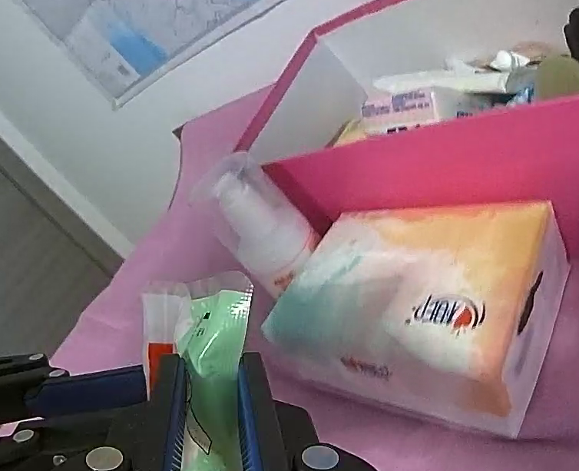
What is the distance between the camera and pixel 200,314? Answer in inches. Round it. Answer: 5 inches from the camera.
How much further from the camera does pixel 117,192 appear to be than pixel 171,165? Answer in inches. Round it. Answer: 12 inches more distance.
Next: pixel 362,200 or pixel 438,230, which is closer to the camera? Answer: Pixel 438,230, I think.
